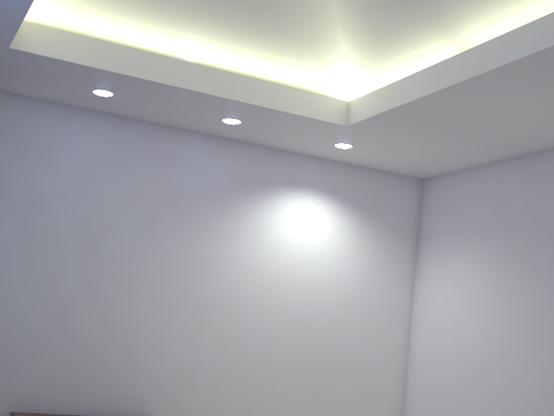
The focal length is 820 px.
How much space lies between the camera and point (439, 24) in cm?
431

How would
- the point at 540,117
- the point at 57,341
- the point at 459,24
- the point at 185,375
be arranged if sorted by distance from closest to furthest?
the point at 459,24
the point at 540,117
the point at 57,341
the point at 185,375

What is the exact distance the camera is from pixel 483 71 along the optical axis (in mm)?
4007

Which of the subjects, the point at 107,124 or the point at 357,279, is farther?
the point at 357,279

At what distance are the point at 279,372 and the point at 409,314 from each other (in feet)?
3.83

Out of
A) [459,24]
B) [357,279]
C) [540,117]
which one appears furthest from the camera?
[357,279]

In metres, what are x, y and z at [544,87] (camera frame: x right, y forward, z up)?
(1.30, 4.13, 0.58)

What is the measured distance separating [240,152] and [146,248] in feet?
3.11

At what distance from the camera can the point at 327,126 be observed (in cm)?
514

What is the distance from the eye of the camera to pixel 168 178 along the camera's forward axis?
17.8 feet

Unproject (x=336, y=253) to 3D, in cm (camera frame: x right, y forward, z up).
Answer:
(43, 592, -33)

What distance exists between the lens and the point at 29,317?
4.91 m

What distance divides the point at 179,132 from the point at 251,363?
1619 mm

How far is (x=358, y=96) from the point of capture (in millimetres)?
5236

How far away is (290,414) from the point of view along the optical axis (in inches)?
221

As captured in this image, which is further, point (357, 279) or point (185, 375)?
point (357, 279)

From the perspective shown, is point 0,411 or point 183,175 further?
point 183,175

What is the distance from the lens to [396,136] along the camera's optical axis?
5.22 metres

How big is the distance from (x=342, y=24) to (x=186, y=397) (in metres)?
2.51

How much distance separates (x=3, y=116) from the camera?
499 centimetres

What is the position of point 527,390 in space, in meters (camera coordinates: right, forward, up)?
(1.53, 4.97, -1.11)

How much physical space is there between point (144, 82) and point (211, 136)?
1.06 m

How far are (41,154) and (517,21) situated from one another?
2826 millimetres
